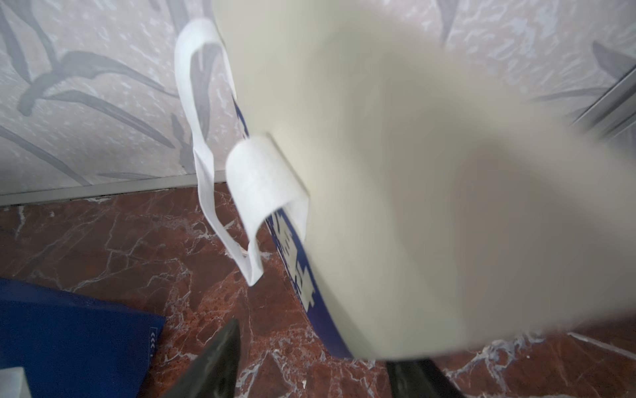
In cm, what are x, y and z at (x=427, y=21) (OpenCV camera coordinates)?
(11.5, -16.4, 21.9)

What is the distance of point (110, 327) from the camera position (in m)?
0.21

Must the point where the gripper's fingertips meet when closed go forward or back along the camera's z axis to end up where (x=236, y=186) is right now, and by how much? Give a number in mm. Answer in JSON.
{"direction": "back", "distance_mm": 18}

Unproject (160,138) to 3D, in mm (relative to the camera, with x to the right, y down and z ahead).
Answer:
(-220, -85, 327)

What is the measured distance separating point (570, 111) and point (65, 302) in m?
0.62

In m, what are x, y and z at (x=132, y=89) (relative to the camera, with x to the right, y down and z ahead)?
(-0.212, -0.123, 0.265)

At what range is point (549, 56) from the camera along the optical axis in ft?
0.83

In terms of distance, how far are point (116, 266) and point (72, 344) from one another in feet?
0.52

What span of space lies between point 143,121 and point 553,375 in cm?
53.0

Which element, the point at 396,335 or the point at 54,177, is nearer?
the point at 396,335

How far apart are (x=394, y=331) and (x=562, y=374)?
28.2 cm

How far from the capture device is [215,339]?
81 mm

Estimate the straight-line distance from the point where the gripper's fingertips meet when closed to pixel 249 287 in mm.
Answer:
205

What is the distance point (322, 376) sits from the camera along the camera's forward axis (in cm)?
23.0

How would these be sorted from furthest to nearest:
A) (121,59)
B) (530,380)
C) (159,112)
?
1. (159,112)
2. (121,59)
3. (530,380)

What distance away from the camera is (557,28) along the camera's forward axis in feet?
0.75

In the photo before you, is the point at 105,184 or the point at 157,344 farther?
the point at 105,184

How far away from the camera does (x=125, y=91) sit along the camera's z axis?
0.878 ft

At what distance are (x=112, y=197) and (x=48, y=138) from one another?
104 mm

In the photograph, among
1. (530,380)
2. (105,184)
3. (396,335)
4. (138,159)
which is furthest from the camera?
(105,184)

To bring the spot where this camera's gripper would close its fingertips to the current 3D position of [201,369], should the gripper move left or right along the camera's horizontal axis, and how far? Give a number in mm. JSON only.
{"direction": "left", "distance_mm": 34}

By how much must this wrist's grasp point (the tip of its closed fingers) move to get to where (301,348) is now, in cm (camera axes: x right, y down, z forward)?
(-1.1, 9.9, 14.8)

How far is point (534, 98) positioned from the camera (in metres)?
0.29

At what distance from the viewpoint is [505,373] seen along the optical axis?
214 mm

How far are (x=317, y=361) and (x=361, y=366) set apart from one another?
0.148ft

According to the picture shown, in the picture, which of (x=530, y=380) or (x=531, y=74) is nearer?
(x=530, y=380)

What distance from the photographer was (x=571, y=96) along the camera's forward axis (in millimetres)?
293
